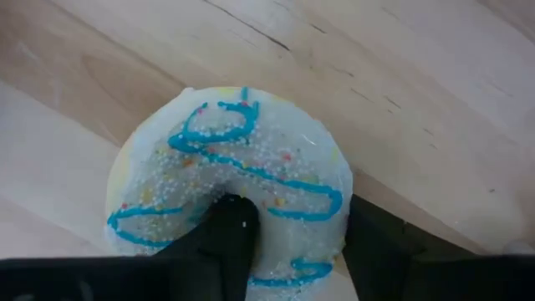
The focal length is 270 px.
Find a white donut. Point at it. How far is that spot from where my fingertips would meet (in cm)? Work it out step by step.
Where the fingertips would meet: at (294, 198), depth ≈ 10.9 cm
White donut: at (229, 140), depth ≈ 7.4 cm
Forward = object depth − fingertip depth = 7.4 − 10.9 = -3.5 cm
Right of the fingertips ≈ -2.1 cm
Down from the fingertips ≈ -2.2 cm
Distance = √(forward² + right² + down²) = √((-3.5)² + (-2.1)² + (-2.2)²) = 4.6 cm
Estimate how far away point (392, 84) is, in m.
0.10
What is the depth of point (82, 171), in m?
0.10
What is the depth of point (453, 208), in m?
0.11
